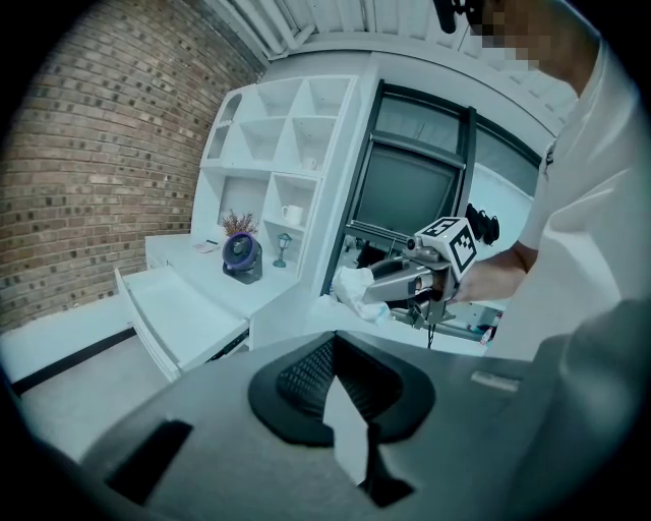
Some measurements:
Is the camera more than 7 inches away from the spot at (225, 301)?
yes
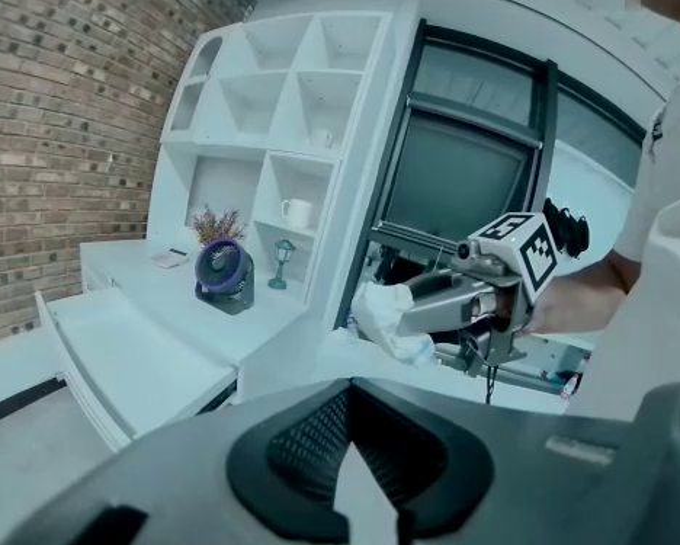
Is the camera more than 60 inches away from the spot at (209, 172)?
no
